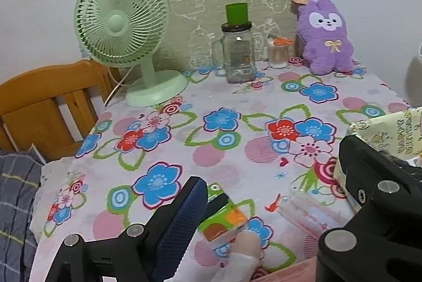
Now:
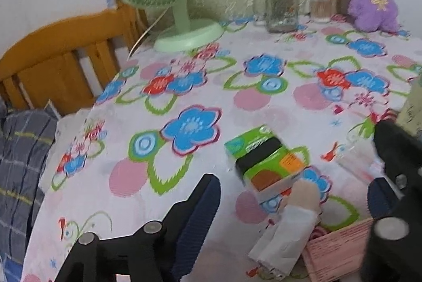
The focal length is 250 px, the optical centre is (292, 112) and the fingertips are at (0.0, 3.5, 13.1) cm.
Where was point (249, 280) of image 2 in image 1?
out of view
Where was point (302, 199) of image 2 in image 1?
[244, 247]
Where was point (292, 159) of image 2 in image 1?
[236, 213]
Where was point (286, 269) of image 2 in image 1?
out of view
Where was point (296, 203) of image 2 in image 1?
[239, 250]
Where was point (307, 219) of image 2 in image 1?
[248, 264]
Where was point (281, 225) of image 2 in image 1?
[228, 268]
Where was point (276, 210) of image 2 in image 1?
[226, 255]
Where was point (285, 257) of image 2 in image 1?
out of view
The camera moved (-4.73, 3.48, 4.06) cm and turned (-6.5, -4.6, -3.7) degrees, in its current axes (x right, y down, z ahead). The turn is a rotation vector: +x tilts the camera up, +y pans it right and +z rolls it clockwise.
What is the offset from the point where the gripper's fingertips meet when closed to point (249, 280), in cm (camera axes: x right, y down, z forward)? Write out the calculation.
In image 1: out of view, so can't triangulate
Depth ≈ 16.1 cm
Right of the camera ≈ -3.4 cm
Down from the camera ≈ 13.2 cm
Offset = (right, down, depth) - fingertips = (-3.4, 13.2, 16.1) - (0.0, 3.5, 13.1) = (-3.4, 9.7, 3.0) cm
Is that point where the fingertips would close? no
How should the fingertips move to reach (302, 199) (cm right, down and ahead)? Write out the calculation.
In image 1: (244, 247)
Lens distortion: too large to triangulate
Depth ≈ 20.2 cm
Right of the camera ≈ 0.8 cm
Down from the camera ≈ 7.3 cm
Offset = (right, down, depth) - fingertips = (0.8, 7.3, 20.2) - (0.0, 3.5, 13.1) = (0.8, 3.8, 7.1) cm
Is that point where the fingertips would close? no
